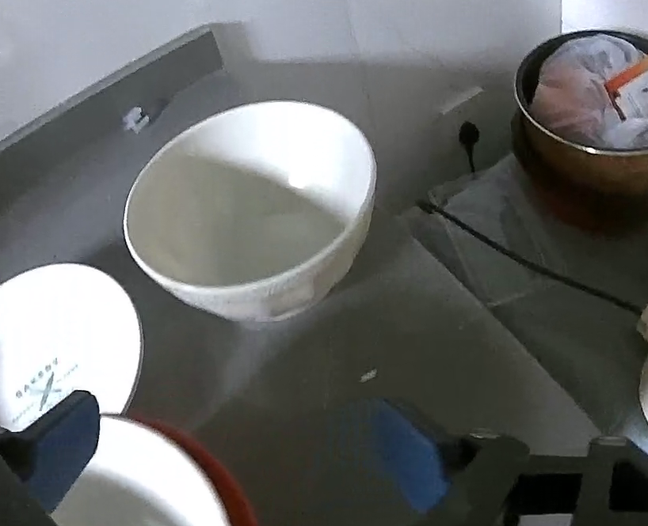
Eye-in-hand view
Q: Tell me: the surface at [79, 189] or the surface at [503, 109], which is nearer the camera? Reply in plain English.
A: The surface at [79, 189] is closer.
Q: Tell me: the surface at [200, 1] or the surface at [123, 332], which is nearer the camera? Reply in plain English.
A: The surface at [123, 332] is closer.
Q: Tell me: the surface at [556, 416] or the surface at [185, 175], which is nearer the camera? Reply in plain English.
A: The surface at [556, 416] is closer.
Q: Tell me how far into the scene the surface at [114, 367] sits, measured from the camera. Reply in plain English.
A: The camera is 34.3 centimetres from the surface at [114, 367].
